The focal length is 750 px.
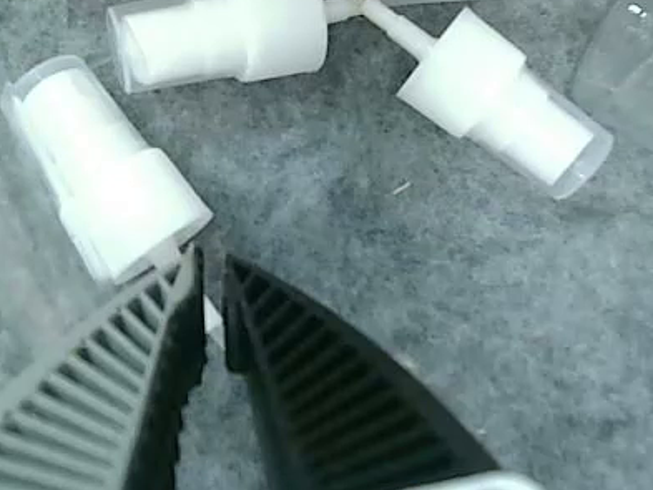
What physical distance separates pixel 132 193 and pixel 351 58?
0.171ft

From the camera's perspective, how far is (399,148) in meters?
0.152

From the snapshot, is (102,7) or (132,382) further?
(102,7)

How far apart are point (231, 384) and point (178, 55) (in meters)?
0.064

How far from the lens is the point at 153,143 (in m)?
0.144

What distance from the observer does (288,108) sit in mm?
149

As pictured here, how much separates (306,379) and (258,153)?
0.059 meters

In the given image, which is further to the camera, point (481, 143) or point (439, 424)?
point (481, 143)

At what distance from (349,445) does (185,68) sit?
8.2 centimetres

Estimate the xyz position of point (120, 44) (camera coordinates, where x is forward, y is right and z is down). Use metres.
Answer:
(0.141, -0.040, -0.039)

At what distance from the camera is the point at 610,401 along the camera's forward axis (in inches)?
6.06

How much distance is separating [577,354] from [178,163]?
87 mm

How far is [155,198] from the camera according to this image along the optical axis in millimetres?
141

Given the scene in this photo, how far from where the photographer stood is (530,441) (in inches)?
5.91

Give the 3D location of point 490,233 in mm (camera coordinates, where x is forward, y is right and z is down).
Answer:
(153, 33, -2)

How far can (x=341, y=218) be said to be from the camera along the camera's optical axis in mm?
148

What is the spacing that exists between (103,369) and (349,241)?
0.197ft

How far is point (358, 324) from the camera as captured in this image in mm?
148

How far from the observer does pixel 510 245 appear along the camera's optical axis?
153mm

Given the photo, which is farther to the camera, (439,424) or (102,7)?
(102,7)

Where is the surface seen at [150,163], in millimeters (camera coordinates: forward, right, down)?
(142, -34, -16)
